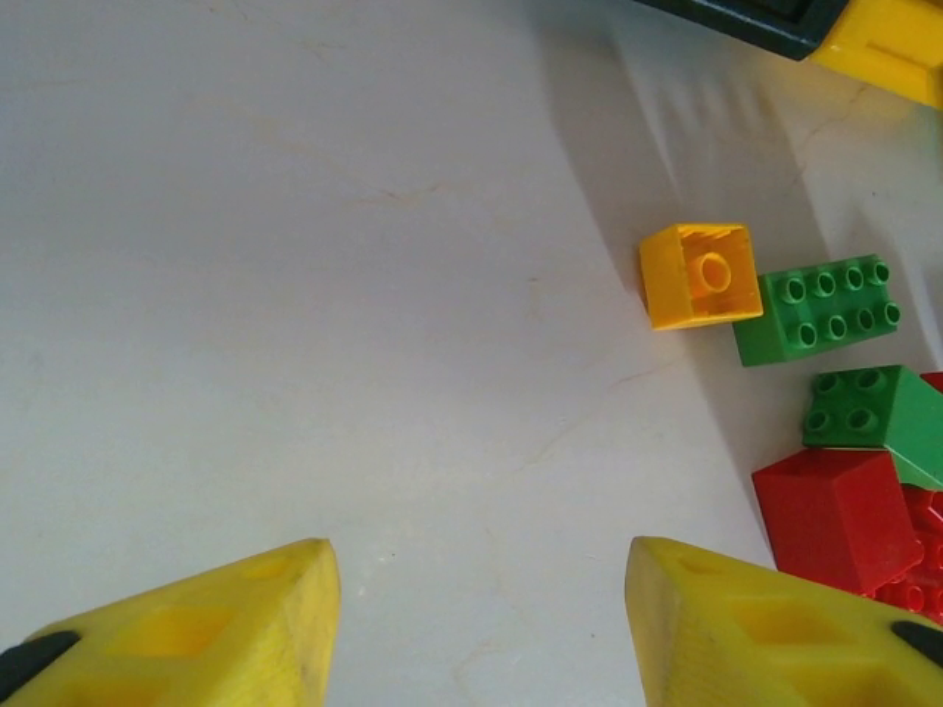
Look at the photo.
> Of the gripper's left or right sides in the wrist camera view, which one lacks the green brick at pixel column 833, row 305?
left
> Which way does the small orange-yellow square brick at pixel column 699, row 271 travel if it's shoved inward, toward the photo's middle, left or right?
left
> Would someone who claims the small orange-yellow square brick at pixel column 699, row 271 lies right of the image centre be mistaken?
no
